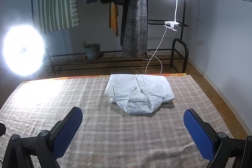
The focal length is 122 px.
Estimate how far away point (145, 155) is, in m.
0.310
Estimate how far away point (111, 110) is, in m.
0.468
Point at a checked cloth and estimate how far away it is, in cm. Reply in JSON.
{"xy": [110, 133], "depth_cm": 37.9}
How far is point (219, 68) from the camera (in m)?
1.016
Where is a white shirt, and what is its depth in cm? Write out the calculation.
Location: (140, 93)
Edges: (104, 93), (174, 94)
Apparent size = √((174 − 104)² + (94 − 93)²) = 70 px
Real size ≈ 31.3 cm
Distance from the camera = focal length × real size / apparent size = 122 × 31.3 / 70 = 54.6 cm
